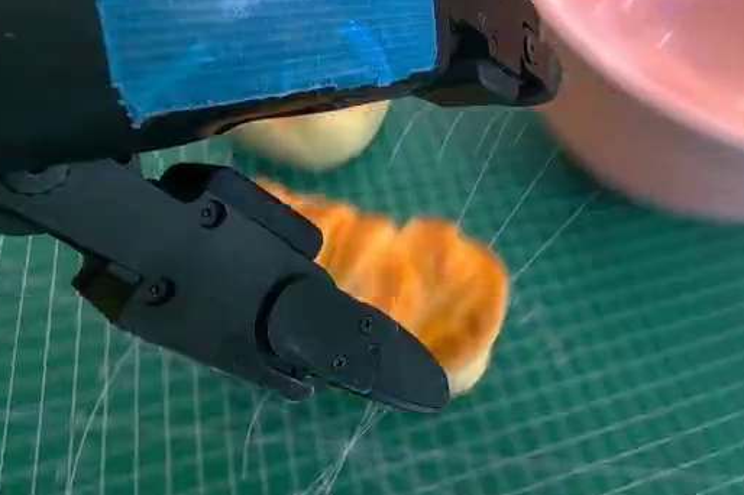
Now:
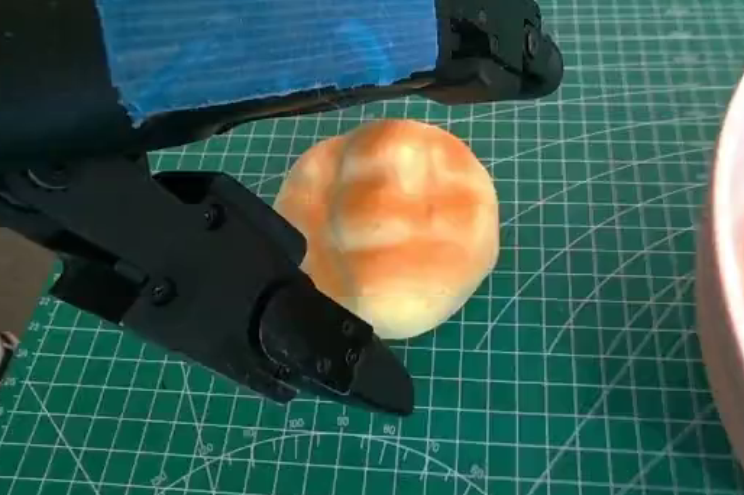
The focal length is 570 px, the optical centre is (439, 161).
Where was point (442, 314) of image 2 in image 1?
[366, 131]
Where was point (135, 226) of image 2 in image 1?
on the gripper
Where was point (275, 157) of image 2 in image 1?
hidden
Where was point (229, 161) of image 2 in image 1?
hidden
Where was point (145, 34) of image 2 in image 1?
on the gripper
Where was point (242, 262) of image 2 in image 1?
on the gripper
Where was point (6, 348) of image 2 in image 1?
out of view
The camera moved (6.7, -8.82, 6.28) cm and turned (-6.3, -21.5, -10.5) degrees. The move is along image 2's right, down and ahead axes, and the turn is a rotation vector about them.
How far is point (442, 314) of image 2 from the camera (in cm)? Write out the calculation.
Match in image 1: (366, 131)
Lens distortion: small
Corrected for the turn = (366, 131) rotated by (6.3, 21.5, 10.5) degrees = (596, 72)
Shift in y = 72 - 314 = -242 px
Pixels from centre = 72 - 161 = -89 px
Depth = (focal length * move down - pixels from centre * move ahead) / shift = (570 * (-8.82) - (-89) * 6.28) / (-242) = (-5027.4 - (-558.92)) / (-242) = -4468.48 / (-242) = 18.5 cm
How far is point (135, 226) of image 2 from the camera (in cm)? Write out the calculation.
Match in image 1: it moves with the camera, so can't triangulate
Estimated depth ~ 7.3 cm
